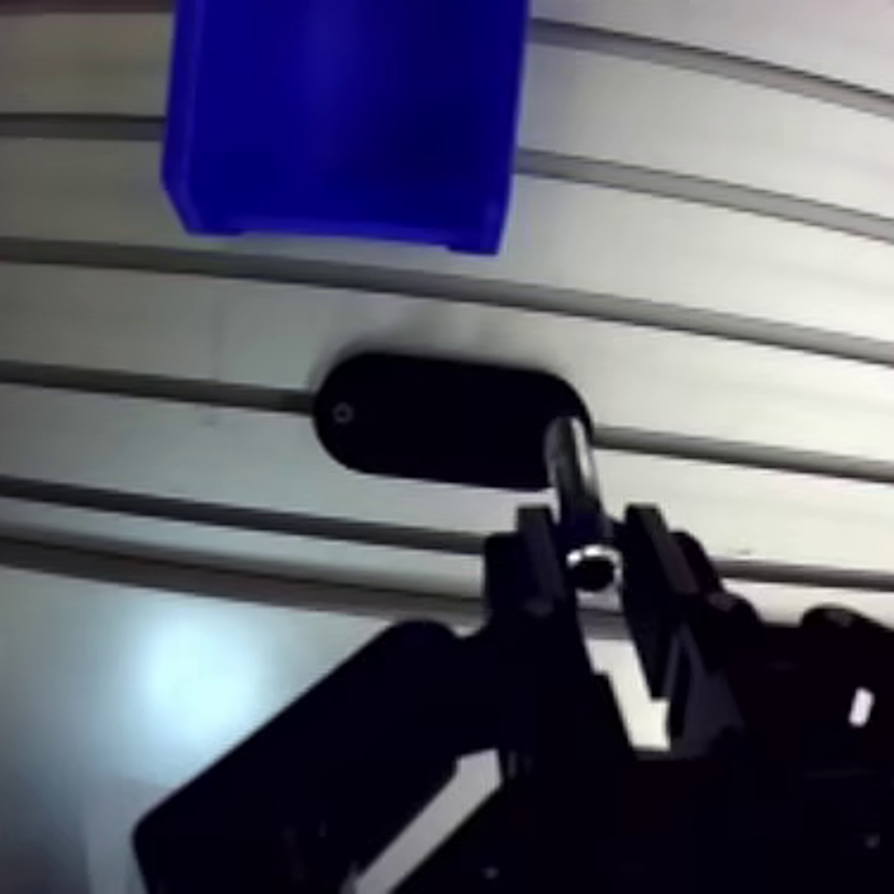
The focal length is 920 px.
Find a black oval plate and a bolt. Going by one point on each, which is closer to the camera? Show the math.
Black oval plate: at (424, 417), depth ≈ 33.1 cm
Bolt: at (576, 476), depth ≈ 19.0 cm
Comparison: 19.0 < 33.1
Answer: bolt
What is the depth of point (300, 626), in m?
0.36
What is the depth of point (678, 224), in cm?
32.4
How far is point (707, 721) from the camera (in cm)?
12.3
